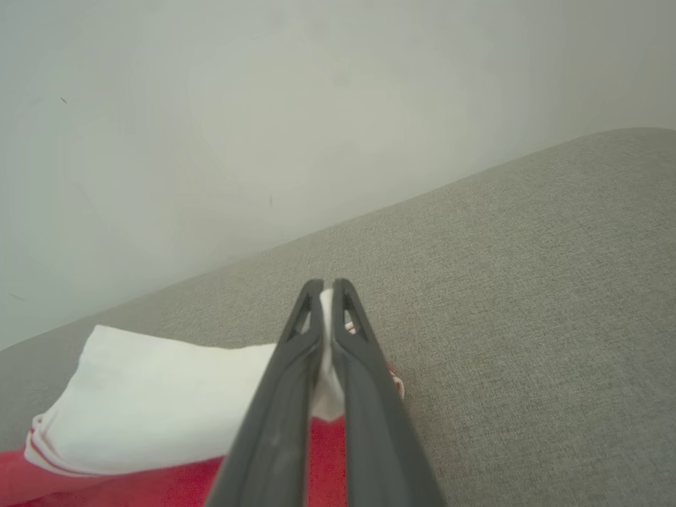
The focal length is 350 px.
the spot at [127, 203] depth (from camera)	51.4 centimetres
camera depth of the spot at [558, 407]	15.1 centimetres
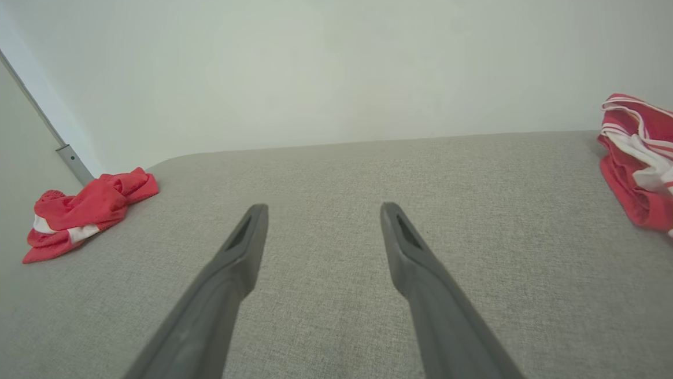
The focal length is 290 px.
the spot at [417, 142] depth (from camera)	38.8 centimetres
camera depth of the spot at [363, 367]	16.1 centimetres
